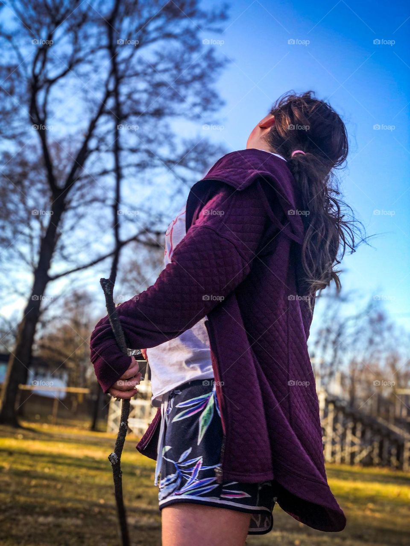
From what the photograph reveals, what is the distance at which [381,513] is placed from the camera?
652 cm

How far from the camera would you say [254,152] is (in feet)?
4.25

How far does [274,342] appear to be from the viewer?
1.18m

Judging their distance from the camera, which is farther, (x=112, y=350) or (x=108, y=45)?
(x=108, y=45)

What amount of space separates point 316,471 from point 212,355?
33cm

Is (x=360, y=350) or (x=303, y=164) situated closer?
(x=303, y=164)

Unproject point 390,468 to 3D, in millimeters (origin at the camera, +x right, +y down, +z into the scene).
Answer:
(5916, 6215, 16938)

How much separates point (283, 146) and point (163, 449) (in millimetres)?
847

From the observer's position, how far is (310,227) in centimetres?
130

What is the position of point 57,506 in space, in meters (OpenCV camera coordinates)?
(-1.25, 1.99, 4.54)

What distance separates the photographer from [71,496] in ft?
16.5

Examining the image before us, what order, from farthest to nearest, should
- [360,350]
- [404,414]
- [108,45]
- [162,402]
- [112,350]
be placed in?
[360,350]
[404,414]
[108,45]
[162,402]
[112,350]

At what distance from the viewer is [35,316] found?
11633 mm

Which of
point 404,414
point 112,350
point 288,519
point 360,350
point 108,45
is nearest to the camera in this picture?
point 112,350

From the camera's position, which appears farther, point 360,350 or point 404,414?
point 360,350

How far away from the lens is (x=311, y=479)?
110 cm

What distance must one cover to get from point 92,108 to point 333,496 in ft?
29.5

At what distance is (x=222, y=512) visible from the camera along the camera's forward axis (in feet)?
3.44

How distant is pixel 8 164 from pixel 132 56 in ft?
10.1

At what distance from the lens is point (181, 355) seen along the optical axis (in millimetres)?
1211

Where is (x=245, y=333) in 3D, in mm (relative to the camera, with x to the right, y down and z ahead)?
(89, 133, 1160)

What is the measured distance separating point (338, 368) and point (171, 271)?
22166mm

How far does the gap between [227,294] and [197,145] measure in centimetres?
785
